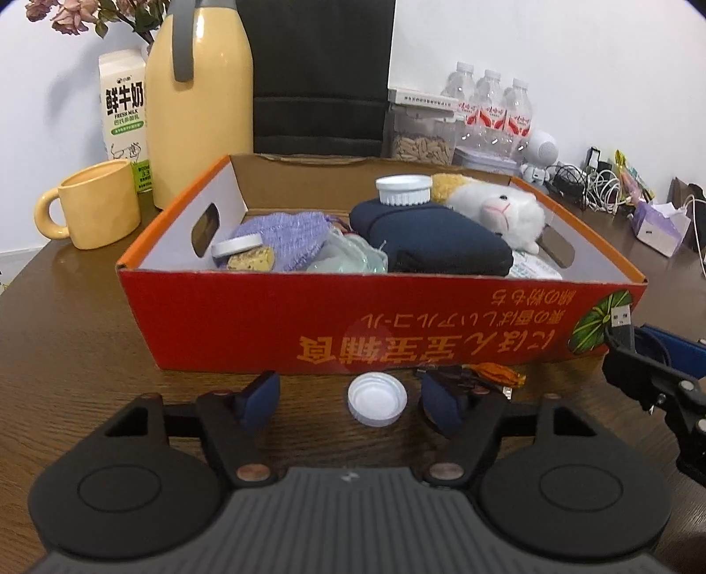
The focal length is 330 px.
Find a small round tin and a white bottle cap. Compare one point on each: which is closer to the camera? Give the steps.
Small round tin: at (236, 244), depth ≈ 23.3 cm
White bottle cap: at (376, 398), depth ≈ 16.0 cm
Compare the depths: 16.0 < 23.3
Answer: white bottle cap
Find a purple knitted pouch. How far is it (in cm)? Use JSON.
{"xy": [291, 234], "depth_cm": 25.9}
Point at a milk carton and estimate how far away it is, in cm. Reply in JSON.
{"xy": [124, 106], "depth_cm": 32.5}
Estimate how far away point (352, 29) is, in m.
0.36
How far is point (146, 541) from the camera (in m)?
0.03
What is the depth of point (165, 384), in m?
0.16
